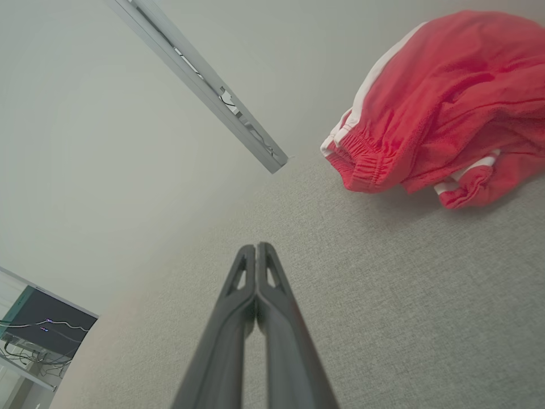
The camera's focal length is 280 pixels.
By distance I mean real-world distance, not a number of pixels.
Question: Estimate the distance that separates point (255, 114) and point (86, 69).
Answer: 0.420 meters

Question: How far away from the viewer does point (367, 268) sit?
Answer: 0.233 meters

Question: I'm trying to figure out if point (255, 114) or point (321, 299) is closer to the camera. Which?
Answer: Point (321, 299)

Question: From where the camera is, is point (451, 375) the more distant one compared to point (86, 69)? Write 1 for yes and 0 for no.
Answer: 0

